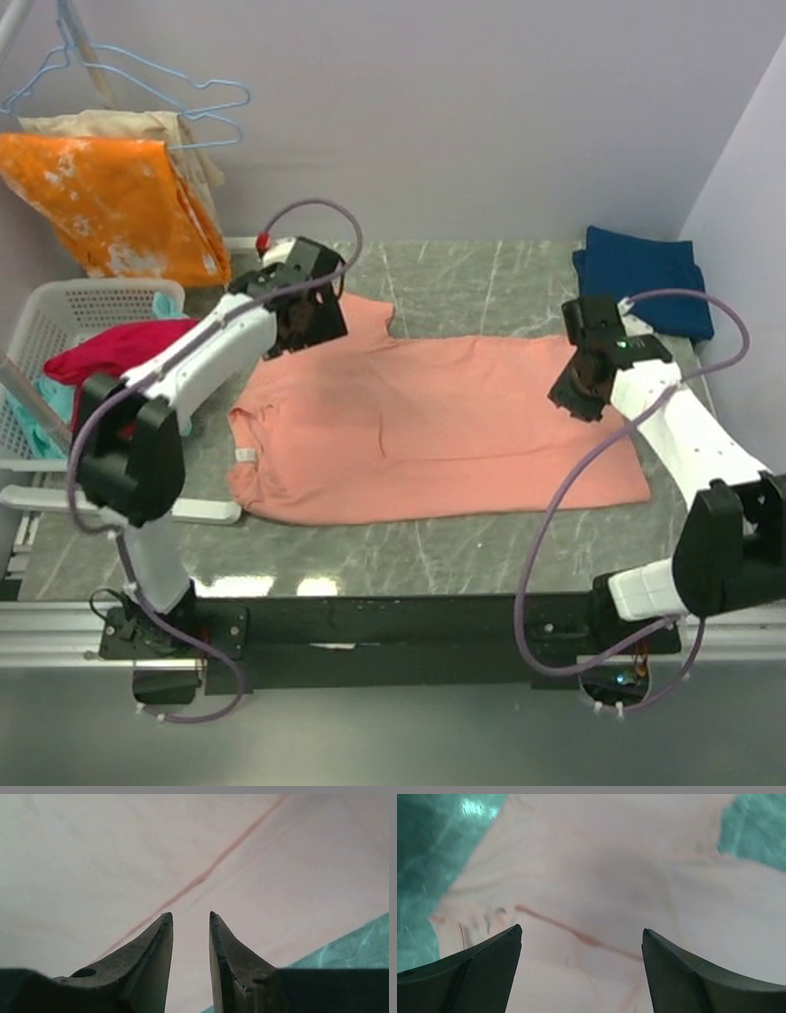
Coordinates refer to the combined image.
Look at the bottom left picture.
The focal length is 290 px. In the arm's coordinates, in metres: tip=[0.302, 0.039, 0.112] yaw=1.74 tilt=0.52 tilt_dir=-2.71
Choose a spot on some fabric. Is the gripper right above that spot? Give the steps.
Fabric: at (143, 806)
Where the gripper would land: (213, 862)
Gap right in the image ≈ -0.057 m
Gap up in the image ≈ 0.045 m
Image right, in the arm's axes = (cos(yaw), sin(yaw)) = (cos(1.74), sin(1.74)) = (-0.168, 0.986)
Image up, in the arm's axes = (-sin(yaw), cos(yaw)) = (-0.986, -0.168)
Move = gap right * image right + gap up * image up = -0.057 * (-0.168, 0.986) + 0.045 * (-0.986, -0.168) = (-0.035, -0.064) m
New position = tip + move = (0.302, 0.039) + (-0.035, -0.064) = (0.267, -0.025) m
Distance to move = sqrt((-0.035)^2 + (-0.064)^2) = 0.073 m
Lined up (within 0.02 m)? 0.073 >= 0.02, so no
